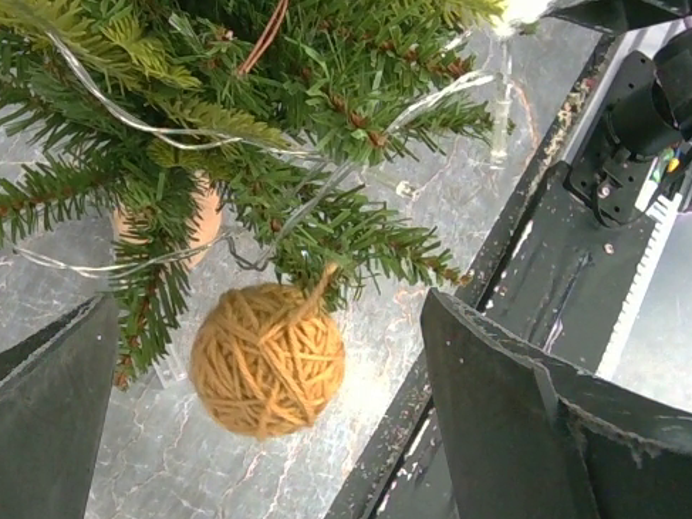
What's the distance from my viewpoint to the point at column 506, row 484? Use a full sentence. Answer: Along the camera's viewing axis, the point at column 506, row 484 is 4.0 in out.
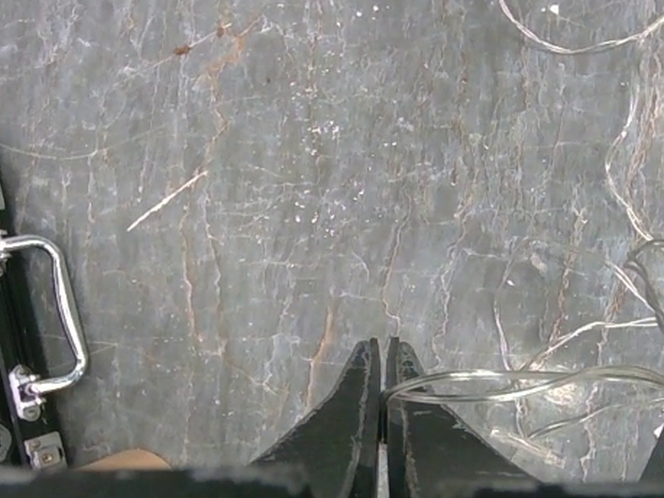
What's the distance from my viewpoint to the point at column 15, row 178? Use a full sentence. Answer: Along the camera's viewing axis, the point at column 15, row 178 is 18.0 in out.
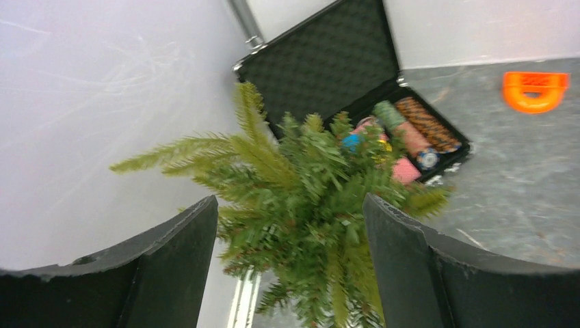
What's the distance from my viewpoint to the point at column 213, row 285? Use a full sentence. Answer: Along the camera's viewing axis, the point at column 213, row 285 is 20.8 in out.
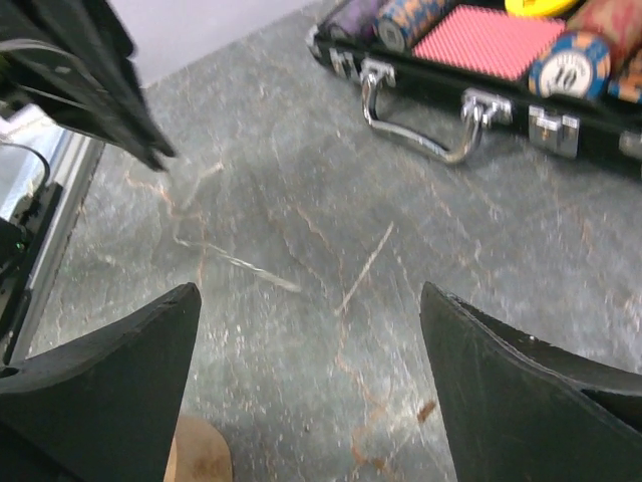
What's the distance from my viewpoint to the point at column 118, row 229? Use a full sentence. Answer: Along the camera's viewing axis, the point at column 118, row 229 is 16.3 in out.
